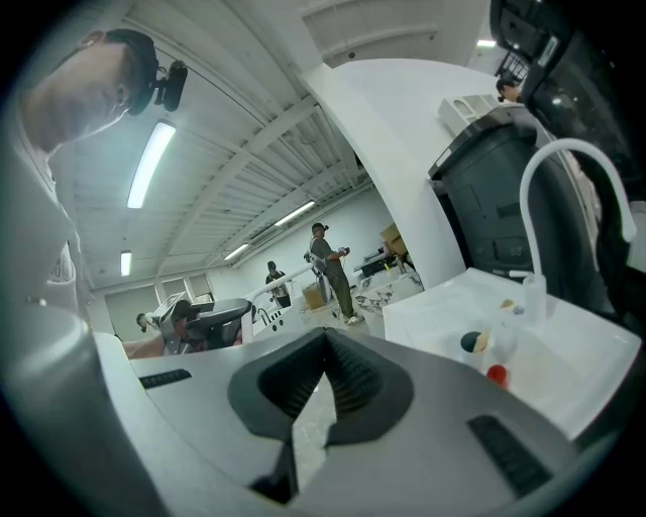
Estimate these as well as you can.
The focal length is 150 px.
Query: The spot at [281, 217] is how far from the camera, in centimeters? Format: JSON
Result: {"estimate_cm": 395.7}
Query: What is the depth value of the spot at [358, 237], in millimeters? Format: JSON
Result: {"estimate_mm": 4141}
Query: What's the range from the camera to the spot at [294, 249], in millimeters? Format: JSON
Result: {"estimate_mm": 4340}
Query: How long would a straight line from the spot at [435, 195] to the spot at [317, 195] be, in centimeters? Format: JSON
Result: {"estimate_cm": 341.1}
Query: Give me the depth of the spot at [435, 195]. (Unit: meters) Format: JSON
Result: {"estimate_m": 0.662}
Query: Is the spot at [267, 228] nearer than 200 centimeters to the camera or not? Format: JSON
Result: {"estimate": false}
